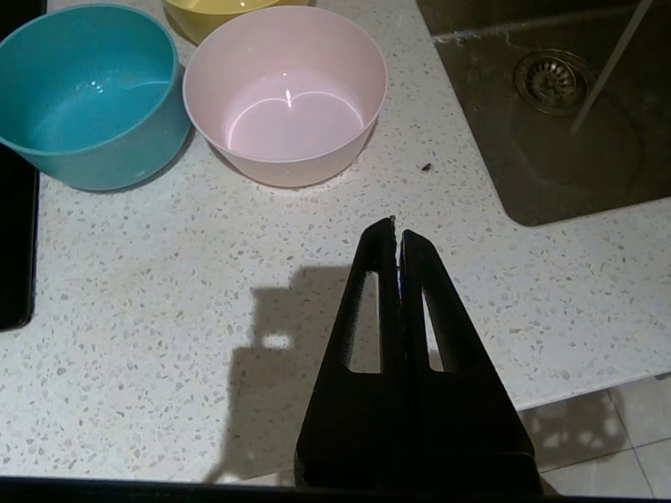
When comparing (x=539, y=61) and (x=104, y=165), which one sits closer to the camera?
(x=104, y=165)

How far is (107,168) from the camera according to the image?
259 millimetres

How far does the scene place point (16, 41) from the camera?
0.280 m

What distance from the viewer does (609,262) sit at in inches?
10.30

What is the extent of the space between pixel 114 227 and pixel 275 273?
0.102 metres

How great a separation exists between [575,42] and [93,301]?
2.131 feet

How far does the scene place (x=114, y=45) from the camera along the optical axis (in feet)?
1.002

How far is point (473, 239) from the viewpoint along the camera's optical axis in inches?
10.58

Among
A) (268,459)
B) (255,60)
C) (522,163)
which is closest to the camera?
(268,459)

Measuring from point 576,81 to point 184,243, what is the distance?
545mm

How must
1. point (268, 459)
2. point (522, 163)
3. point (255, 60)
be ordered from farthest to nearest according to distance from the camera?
point (522, 163) > point (255, 60) > point (268, 459)

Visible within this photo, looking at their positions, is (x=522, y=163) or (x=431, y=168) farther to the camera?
(x=522, y=163)

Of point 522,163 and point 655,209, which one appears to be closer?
point 655,209

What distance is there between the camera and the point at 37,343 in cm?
24.8

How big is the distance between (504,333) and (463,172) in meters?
0.105

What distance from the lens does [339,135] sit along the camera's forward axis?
0.300 m

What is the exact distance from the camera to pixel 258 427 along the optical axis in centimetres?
22.8

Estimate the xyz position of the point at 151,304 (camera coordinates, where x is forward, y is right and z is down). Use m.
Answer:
(0.255, -0.102, 0.030)

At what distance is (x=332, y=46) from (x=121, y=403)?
246 millimetres

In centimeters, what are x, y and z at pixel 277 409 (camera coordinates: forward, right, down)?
(23.1, -2.9, 8.0)

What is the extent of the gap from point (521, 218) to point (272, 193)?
6.05 inches

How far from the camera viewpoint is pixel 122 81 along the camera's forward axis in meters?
0.317

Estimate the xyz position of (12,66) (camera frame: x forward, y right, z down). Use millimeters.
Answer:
(282, -196, -113)
